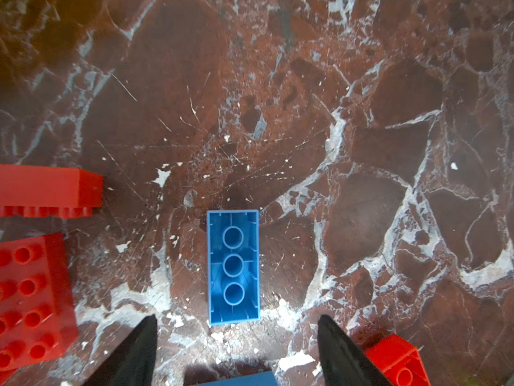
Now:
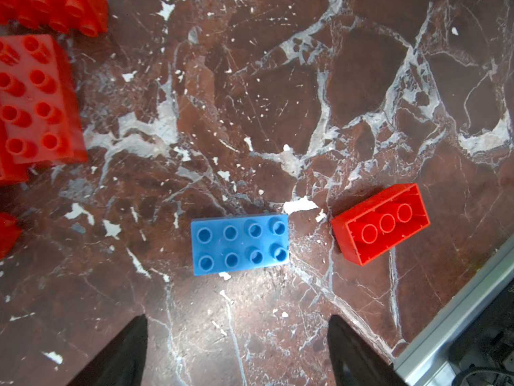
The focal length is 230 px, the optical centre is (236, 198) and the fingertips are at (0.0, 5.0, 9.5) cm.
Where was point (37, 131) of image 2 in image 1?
[24, 340]
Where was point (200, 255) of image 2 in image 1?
out of view
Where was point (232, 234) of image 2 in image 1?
out of view
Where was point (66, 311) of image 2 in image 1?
out of view
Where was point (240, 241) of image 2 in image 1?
out of view
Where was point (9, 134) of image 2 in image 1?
out of view
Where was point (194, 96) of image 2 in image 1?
[188, 260]
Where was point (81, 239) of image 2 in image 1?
out of view
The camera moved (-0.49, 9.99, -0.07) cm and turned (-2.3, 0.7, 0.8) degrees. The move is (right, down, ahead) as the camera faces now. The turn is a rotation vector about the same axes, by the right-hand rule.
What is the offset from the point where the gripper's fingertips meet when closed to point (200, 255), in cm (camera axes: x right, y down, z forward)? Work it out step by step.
In image 1: out of view, so can't triangulate
Depth by eye: about 14.1 cm
Right of the camera: about -2.2 cm
Down from the camera: about 3.3 cm
From the fingertips = (right, down, depth) - fingertips = (-2.2, 3.3, 14.1) - (0.0, 5.0, 9.5) = (-2.2, -1.7, 4.6) cm
Between the fingers? no
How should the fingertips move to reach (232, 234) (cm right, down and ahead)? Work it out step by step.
In image 1: out of view, so can't triangulate
Depth by eye: about 14.4 cm
Right of the camera: about -0.3 cm
Down from the camera: about 2.1 cm
From the fingertips = (right, down, depth) - fingertips = (-0.3, 2.1, 14.4) - (0.0, 5.0, 9.5) = (-0.3, -2.9, 4.9) cm
Between the fingers? no
